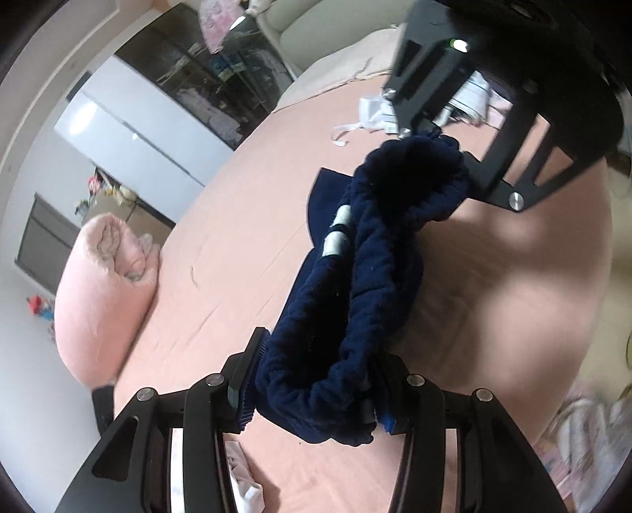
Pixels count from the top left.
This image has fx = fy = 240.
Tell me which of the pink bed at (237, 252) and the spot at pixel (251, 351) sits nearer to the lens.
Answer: The spot at pixel (251, 351)
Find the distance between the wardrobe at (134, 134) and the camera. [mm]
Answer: 1305mm
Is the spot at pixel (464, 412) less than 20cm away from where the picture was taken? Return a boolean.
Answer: True
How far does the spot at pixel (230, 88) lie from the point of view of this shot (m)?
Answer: 1.571m
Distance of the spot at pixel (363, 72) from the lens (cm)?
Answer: 57.5cm
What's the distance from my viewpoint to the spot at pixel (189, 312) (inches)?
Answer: 18.2in
